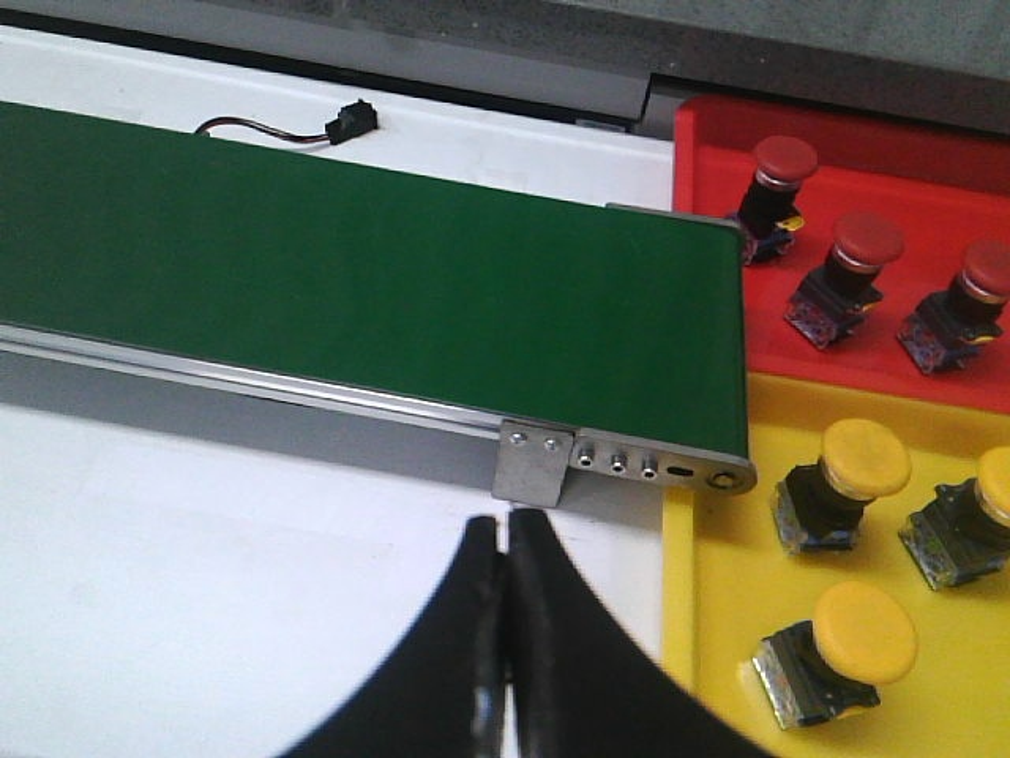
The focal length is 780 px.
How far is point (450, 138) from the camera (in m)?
0.574
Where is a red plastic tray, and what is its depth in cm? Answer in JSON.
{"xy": [938, 182], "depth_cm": 57.9}
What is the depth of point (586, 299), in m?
0.390
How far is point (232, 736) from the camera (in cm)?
32.0
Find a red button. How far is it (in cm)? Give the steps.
Location: (786, 158)
Opposite edges: (755, 159), (816, 159)
Apparent size = 816 - 755 = 61 px
Actual size ≈ 3.5 cm
Distance = focal length · actual size / apparent size = 780 · 3.5 / 61 = 44.8 cm
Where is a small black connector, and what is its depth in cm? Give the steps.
Location: (355, 119)
Opposite edges: (325, 132), (375, 111)
Apparent size = √((375 - 325)² + (132 - 111)²) = 54 px
Actual size ≈ 3.9 cm
Distance = focal length · actual size / apparent size = 780 · 3.9 / 54 = 56.3 cm
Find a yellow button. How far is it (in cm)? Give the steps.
Location: (864, 632)
Opposite edges: (844, 675), (885, 593)
Apparent size = √((885 - 844)² + (675 - 593)²) = 92 px
Actual size ≈ 3.6 cm
Distance = focal length · actual size / apparent size = 780 · 3.6 / 92 = 30.5 cm
